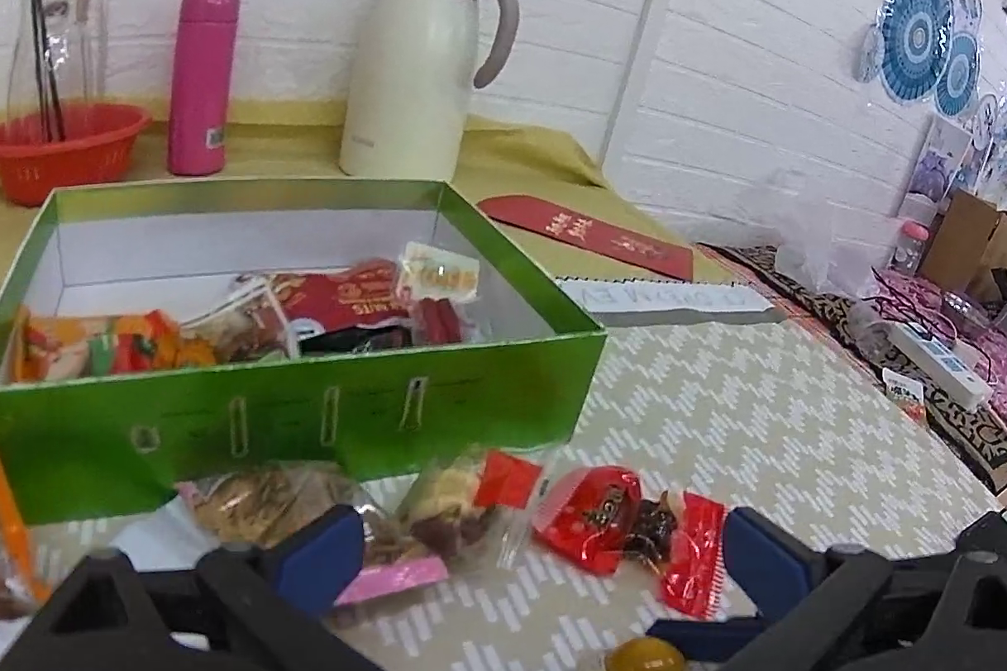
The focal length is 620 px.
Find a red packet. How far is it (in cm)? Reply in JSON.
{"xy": [524, 211], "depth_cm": 62.5}
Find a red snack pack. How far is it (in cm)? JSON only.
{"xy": [584, 517], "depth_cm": 27.0}
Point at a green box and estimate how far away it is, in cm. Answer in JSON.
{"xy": [88, 447], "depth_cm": 17.8}
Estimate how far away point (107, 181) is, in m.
0.441
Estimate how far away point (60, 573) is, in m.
0.168
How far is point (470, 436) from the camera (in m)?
0.281
